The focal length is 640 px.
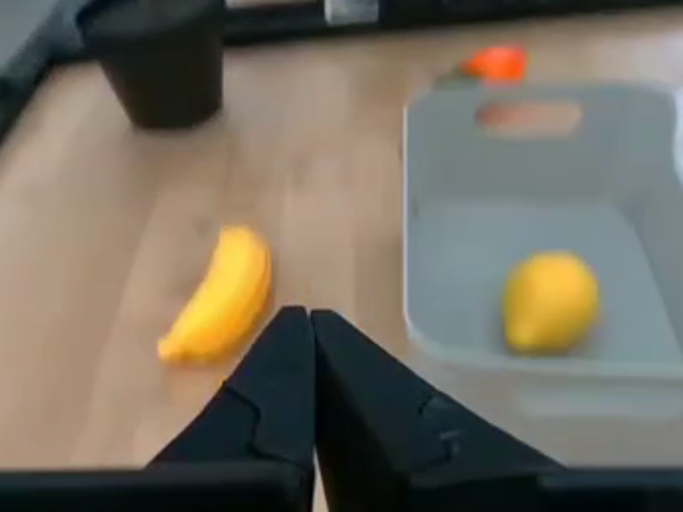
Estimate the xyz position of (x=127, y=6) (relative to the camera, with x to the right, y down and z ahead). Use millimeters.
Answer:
(-170, -199, 485)

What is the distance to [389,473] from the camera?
67mm

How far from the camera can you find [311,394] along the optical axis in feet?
0.249

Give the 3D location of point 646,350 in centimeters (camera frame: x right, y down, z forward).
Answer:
(14.6, 4.6, 33.3)

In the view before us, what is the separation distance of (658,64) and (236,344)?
0.405 m

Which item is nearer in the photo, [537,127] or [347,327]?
[347,327]

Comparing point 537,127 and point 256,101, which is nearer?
point 537,127

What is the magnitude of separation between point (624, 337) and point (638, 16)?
373 mm

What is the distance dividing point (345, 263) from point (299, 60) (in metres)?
0.269

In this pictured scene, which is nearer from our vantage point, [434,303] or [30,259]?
[434,303]

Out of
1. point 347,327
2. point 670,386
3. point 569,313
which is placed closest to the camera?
point 347,327

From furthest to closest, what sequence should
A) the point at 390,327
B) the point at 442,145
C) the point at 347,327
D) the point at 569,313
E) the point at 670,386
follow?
the point at 442,145
the point at 390,327
the point at 569,313
the point at 670,386
the point at 347,327

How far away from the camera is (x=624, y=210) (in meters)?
0.390

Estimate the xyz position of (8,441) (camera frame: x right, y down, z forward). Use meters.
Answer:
(-0.169, 0.095, 0.310)

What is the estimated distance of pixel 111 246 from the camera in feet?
1.355

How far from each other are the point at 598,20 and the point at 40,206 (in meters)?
0.499

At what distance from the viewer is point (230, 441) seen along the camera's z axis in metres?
0.062

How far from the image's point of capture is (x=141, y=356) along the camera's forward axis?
0.346 metres

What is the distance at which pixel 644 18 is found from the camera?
1.918 feet

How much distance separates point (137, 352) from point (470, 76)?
310 millimetres

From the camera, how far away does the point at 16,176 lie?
0.478 metres

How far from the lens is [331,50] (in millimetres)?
588

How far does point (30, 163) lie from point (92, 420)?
267mm
